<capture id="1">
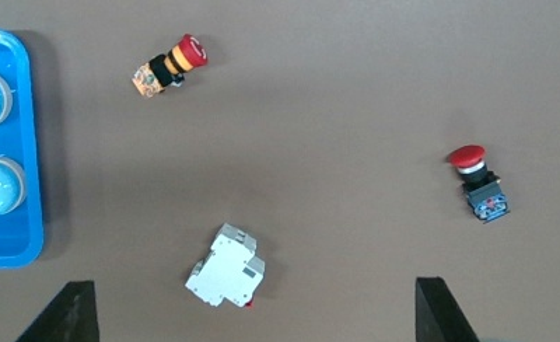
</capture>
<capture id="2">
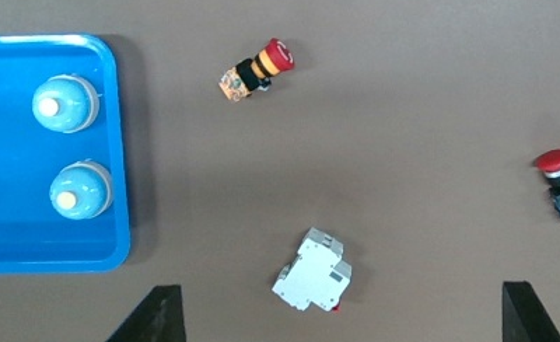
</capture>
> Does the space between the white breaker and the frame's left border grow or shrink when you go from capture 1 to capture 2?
grow
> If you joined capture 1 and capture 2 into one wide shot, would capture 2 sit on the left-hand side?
yes
